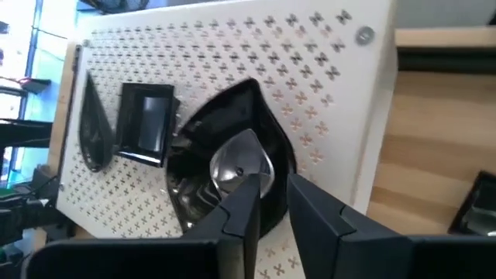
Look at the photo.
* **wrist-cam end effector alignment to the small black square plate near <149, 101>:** Left: 0.094 m, up: 0.013 m.
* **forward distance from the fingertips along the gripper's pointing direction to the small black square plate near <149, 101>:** 0.103 m.
